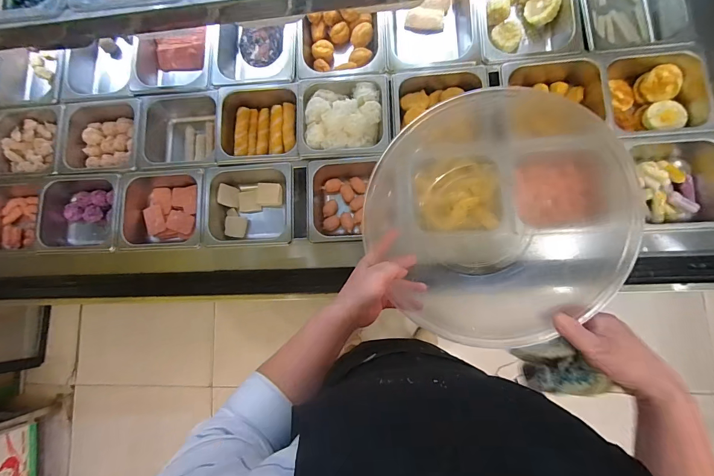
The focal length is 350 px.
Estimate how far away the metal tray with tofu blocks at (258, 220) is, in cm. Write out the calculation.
Endpoints: (205, 204), (292, 204)
Real span ≈ 17.2 cm
Span in the image = 292 − 205 = 87 px
Depth = focal length × real span / span in the image = 350 × 17.2 / 87 = 69.2 cm
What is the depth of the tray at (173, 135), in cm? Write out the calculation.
Endpoints: (141, 130), (216, 130)
Real span ≈ 15.9 cm
Span in the image = 216 − 141 = 75 px
Depth = focal length × real span / span in the image = 350 × 15.9 / 75 = 74.2 cm
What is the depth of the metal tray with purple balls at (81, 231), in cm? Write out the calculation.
Endpoints: (38, 217), (115, 217)
Real span ≈ 15.8 cm
Span in the image = 115 − 38 = 77 px
Depth = focal length × real span / span in the image = 350 × 15.8 / 77 = 71.8 cm
